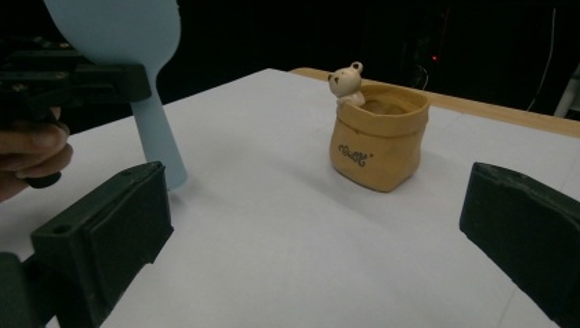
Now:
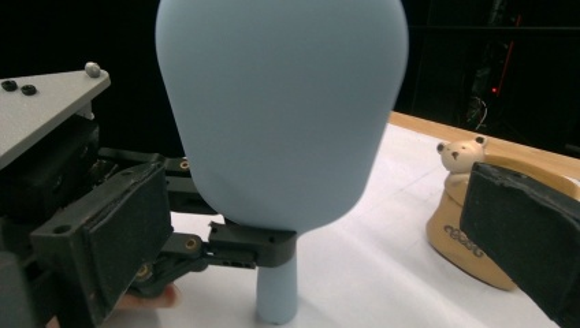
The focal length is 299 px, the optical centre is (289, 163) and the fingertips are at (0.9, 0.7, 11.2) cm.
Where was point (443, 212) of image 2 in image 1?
[337, 134]
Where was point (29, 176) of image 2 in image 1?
out of view
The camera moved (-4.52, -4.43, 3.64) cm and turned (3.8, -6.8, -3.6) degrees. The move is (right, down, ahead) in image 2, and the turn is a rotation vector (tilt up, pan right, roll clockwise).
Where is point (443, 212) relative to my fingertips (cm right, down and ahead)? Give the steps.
Match in image 1: (337, 134)
Lens distortion: small
Corrected for the turn = (337, 134) rotated by (-3.8, 6.8, 3.6) degrees = (375, 158)
Shift in x = 375 - 443 = -68 px
Pixels from centre = 375 - 289 = 86 px
Depth = (focal length * move right - pixels from centre * move ahead) / shift = (299 * (-4.52) - 86 * 3.64) / (-68) = (-1351.48 - 313.04) / (-68) = -1664.52 / (-68) = 24.5 cm
Right of the camera = (x - centre x) * depth / focal length = (443 - 289) * 24.5 / 299 = 12.6 cm
Down from the camera = (y - centre y) * depth / focal length = (212 - 163) * 24.5 / 299 = 4.0 cm
From the fingertips = (right, down, depth) - fingertips = (12.6, 4.0, 24.5) - (0.9, 0.7, 11.2) = (11.7, 3.3, 13.3) cm
Between the fingers? no
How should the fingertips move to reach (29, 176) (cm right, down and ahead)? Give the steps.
Match in image 1: out of view, so can't triangulate
Estimated depth ≈ 11.3 cm
Right of the camera ≈ -10.0 cm
Down from the camera ≈ 0.5 cm
From the fingertips = (right, down, depth) - fingertips = (-10.0, 0.5, 11.3) - (0.9, 0.7, 11.2) = (-10.9, -0.2, 0.1) cm
Between the fingers? no
